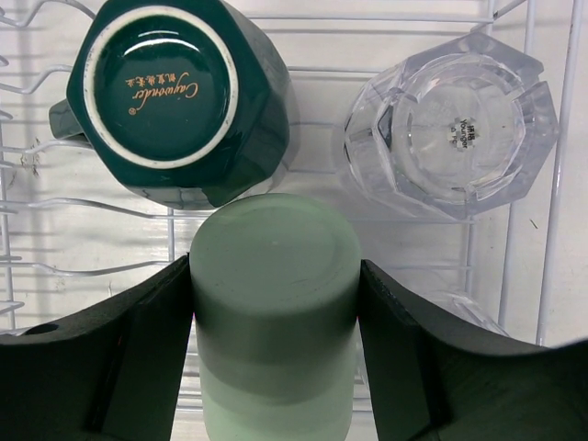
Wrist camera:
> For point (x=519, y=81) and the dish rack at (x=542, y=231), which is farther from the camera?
the dish rack at (x=542, y=231)
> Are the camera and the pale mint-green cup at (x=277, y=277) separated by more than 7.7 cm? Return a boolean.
true
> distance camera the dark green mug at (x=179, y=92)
about 10.5 cm
